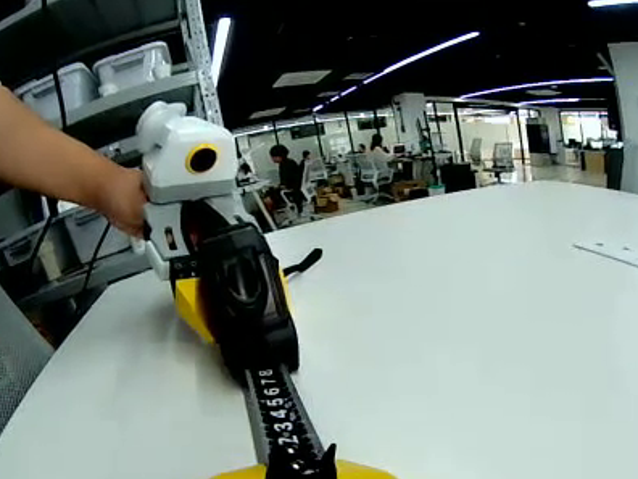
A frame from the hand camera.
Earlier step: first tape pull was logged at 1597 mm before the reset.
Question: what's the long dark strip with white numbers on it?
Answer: It's the pulled-out blade of a tape measure.

Question: Which is at less depth: the spot at pixel (169, 400) or the spot at pixel (348, 291)?
Answer: the spot at pixel (169, 400)

Question: Compare the depth of the spot at pixel (208, 165) and the blade @ (277, 407); which is closer to the camera?
Answer: the blade @ (277, 407)

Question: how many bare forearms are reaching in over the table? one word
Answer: One

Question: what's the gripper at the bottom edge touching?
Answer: the end of the tape measure's blade

Question: How far away does the spot at pixel (321, 152) sit from the point where this was shot?
Answer: 569.9 cm

Question: The spot at pixel (227, 397) or the spot at pixel (236, 241): which one is nearer the camera?
Answer: the spot at pixel (227, 397)

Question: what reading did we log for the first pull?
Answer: 1597 mm

